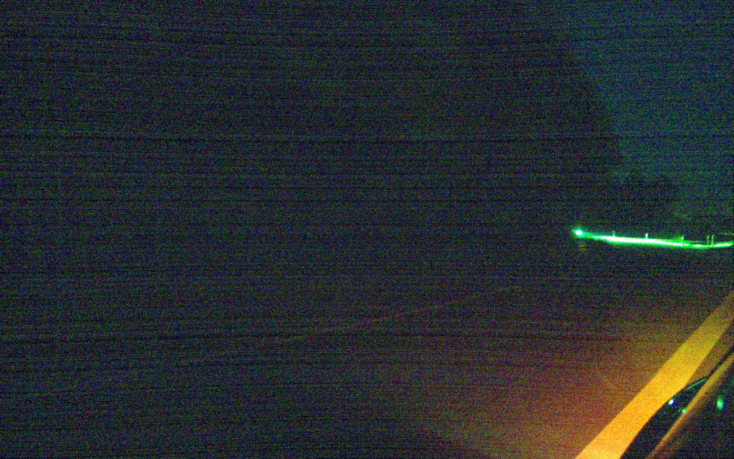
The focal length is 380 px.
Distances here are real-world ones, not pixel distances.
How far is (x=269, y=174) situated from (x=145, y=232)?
3420 mm

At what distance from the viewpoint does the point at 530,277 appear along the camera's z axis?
1193cm

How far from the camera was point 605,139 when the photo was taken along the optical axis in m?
26.3

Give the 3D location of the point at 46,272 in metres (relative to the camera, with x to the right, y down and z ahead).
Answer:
(-5.15, 0.75, 6.19)

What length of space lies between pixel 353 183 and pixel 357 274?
4432mm

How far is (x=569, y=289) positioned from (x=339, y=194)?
22.5ft

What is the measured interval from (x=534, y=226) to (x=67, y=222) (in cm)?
2138

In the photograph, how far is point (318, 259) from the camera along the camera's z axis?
33.7ft

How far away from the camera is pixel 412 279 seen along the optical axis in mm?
9859

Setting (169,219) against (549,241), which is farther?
(549,241)

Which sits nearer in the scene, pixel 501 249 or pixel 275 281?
pixel 275 281

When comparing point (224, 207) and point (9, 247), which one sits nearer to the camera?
point (9, 247)

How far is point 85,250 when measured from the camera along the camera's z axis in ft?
25.9

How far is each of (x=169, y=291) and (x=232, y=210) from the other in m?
3.42

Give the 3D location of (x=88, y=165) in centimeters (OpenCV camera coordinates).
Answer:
(-507, -107, 704)

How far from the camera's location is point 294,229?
10.1 meters

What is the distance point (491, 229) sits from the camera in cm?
1779

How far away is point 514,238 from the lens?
1996 centimetres

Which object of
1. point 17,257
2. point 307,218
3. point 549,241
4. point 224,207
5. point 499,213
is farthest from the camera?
point 549,241

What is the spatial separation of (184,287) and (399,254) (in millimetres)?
7116

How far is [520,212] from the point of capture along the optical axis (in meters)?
19.5

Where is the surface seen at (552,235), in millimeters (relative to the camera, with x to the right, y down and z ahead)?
(12916, 651, 25730)

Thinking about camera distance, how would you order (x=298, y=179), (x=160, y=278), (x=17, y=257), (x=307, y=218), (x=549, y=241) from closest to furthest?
(x=160, y=278) → (x=17, y=257) → (x=307, y=218) → (x=298, y=179) → (x=549, y=241)
